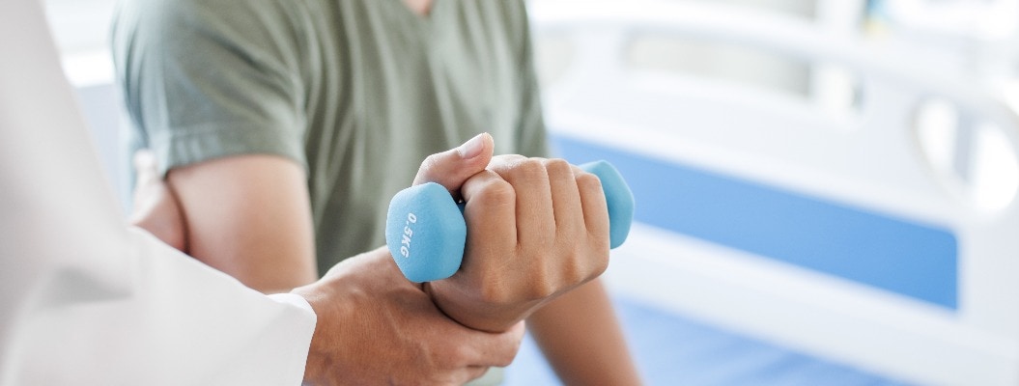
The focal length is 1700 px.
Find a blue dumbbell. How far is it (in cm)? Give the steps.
Location: (444, 224)
Edges: (385, 238), (632, 198)
Apparent size = √((632 − 385)² + (238 − 198)²) = 250 px
Physical size ≈ 14.5 cm
Distance from the camera = focal length × physical size / apparent size = 1700 × 14.5 / 250 = 98.6 cm
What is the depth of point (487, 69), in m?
1.441
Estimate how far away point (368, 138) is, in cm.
132.5
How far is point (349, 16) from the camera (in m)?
1.309
